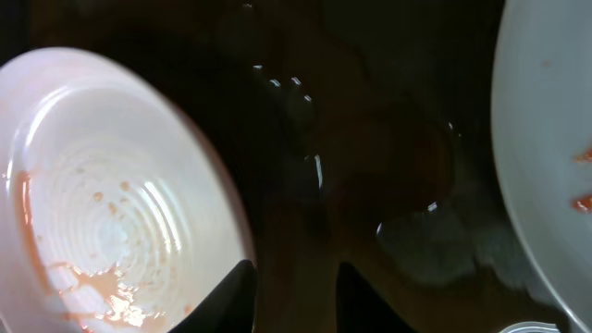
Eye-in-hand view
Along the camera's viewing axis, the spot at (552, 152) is 8.2 cm out.
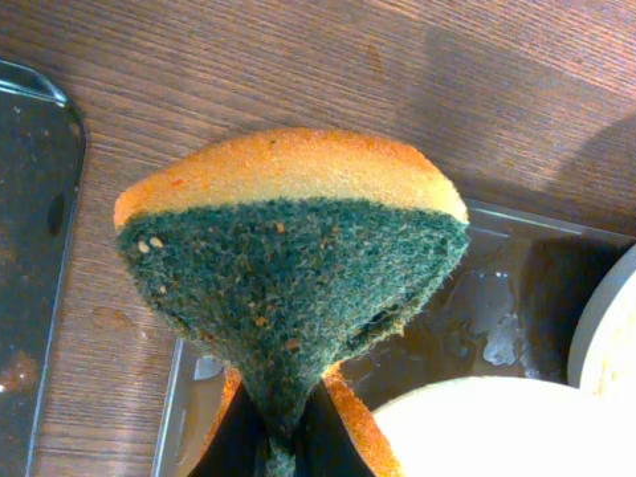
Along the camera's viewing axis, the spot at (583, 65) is 25.2 cm out.
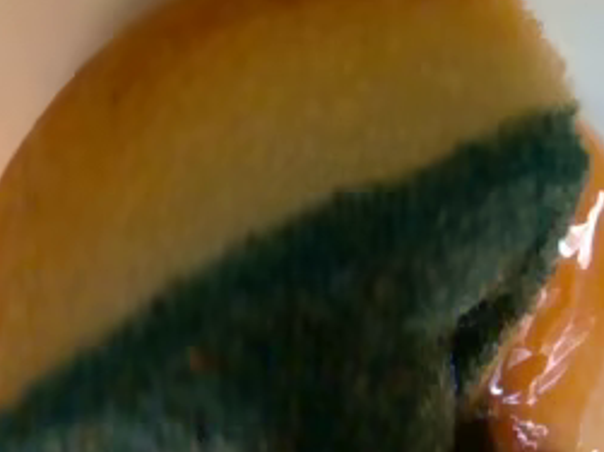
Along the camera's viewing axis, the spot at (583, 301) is 8.6 cm out.
